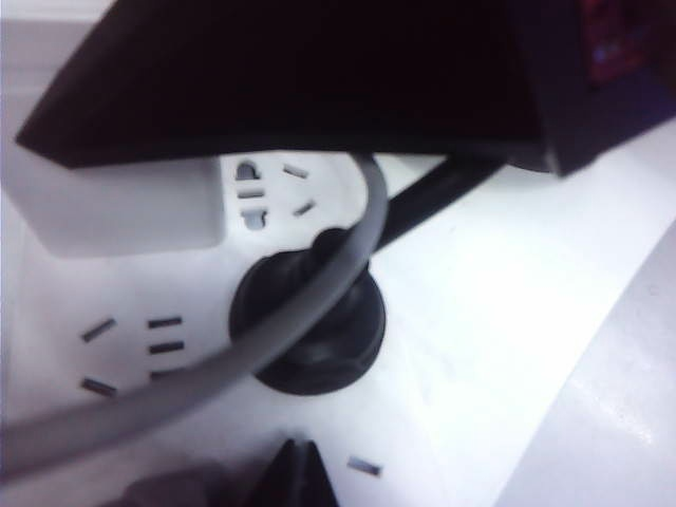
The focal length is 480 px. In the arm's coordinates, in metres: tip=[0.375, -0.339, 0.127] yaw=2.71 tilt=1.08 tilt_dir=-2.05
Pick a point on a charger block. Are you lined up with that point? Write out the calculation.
Charger block: pixel (120, 207)
Going straight down, the gripper lands at: (298, 459)
Error right in the image ≈ -0.042 m
Error up in the image ≈ 0.045 m
Image right, in the arm's axes = (cos(yaw), sin(yaw)) = (cos(2.71), sin(2.71)) = (-0.908, 0.418)
Image up, in the arm's axes = (-sin(yaw), cos(yaw)) = (-0.418, -0.908)
Move = error right × image right + error up × image up = -0.042 × (-0.908, 0.418) + 0.045 × (-0.418, -0.908) = (0.019, -0.058) m
Goal = tip + move = (0.375, -0.339) + (0.019, -0.058) = (0.394, -0.397) m
Length of the move = √(0.019² + (-0.058)²) = 0.061 m
Lined up (within 0.02 m)? 0.061 ≥ 0.02, so no
